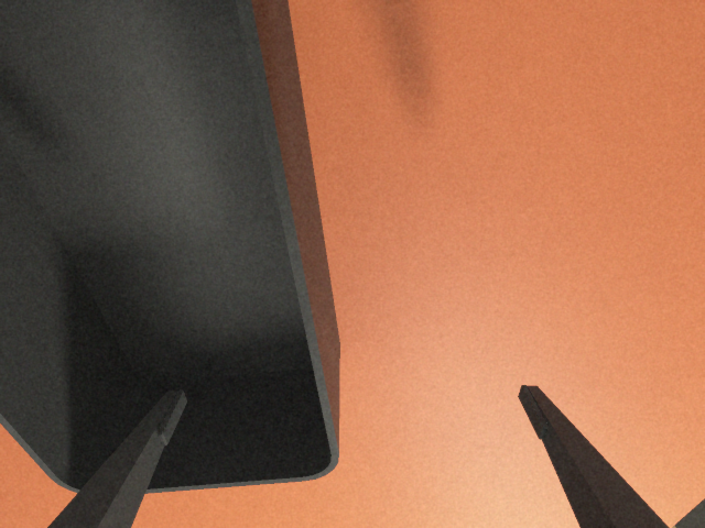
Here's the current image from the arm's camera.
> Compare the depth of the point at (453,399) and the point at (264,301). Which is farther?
point at (453,399)
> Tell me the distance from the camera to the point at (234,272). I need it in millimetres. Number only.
149
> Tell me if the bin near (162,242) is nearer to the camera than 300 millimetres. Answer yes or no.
Yes
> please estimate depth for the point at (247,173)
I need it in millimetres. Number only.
129
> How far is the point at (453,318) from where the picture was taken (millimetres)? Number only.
167
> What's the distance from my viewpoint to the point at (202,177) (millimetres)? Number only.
129
